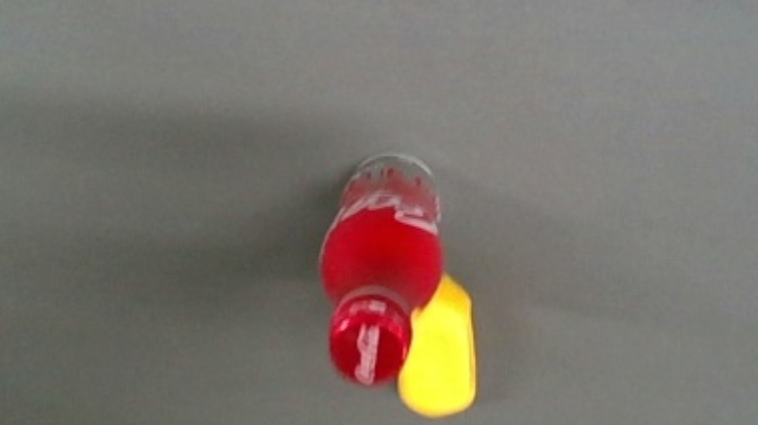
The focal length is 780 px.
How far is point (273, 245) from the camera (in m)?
0.43
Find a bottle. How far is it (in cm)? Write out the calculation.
Pixel: (382, 247)
Opposite edges: (321, 269), (442, 269)
Size in the image = 442 − 321 = 121 px
Physical size ≈ 4.8 cm
Depth = focal length × physical size / size in the image = 780 × 4.8 / 121 = 30.9 cm
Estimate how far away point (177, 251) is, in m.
0.44
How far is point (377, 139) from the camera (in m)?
0.42
